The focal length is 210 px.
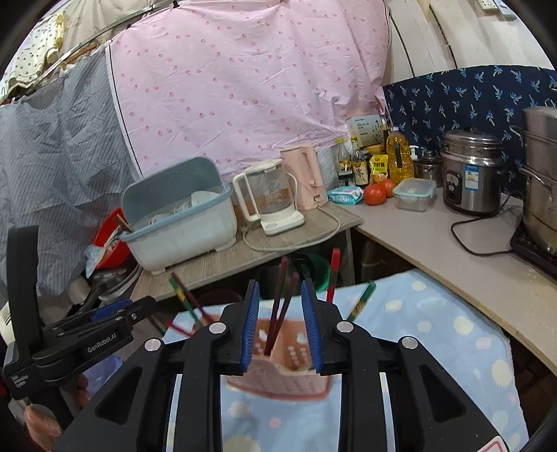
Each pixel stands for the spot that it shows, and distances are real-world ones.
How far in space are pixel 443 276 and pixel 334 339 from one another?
44.2 centimetres

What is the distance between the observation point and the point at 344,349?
0.225 ft

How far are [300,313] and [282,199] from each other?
41.8cm

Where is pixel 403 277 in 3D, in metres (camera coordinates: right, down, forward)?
(0.300, 0.106, 0.455)

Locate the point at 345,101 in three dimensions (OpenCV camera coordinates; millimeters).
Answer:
(333, -670, 909)

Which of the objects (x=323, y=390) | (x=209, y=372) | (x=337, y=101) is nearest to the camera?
(x=209, y=372)

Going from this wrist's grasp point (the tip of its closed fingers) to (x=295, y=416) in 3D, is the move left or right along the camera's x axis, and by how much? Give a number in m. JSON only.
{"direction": "right", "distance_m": 0.022}

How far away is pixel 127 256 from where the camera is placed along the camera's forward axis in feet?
2.34

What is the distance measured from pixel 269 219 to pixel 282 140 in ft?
1.30

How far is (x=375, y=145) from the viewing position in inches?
38.50

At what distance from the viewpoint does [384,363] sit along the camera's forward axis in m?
0.06

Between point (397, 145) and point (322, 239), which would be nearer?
point (322, 239)

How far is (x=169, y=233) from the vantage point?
1.971ft

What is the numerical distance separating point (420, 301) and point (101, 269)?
3.418 feet

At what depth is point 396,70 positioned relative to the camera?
2.647 feet

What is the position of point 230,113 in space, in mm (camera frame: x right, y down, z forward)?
(-201, -491, 765)

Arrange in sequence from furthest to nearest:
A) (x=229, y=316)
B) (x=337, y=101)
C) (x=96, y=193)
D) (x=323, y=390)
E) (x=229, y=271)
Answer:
(x=337, y=101) > (x=96, y=193) > (x=229, y=271) > (x=323, y=390) > (x=229, y=316)

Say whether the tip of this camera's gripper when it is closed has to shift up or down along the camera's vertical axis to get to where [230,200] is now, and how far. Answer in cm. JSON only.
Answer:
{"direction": "up", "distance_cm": 14.6}

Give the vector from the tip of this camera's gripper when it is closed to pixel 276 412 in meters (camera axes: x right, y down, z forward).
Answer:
(-0.006, 0.247, 0.126)

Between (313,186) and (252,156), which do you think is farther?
(252,156)

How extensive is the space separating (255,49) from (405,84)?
0.73 metres

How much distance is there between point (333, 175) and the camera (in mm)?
1009

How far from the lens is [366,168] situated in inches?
35.81

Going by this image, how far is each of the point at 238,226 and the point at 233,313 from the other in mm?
698

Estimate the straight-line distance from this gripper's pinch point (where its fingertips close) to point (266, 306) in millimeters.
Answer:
394

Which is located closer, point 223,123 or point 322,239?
point 322,239

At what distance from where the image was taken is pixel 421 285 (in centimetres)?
40.8
